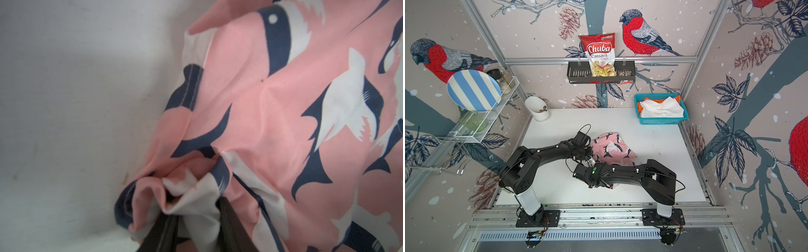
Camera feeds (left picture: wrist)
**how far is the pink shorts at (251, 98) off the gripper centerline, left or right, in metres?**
0.03 m right

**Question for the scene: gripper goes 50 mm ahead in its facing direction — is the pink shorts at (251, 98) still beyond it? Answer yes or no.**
no

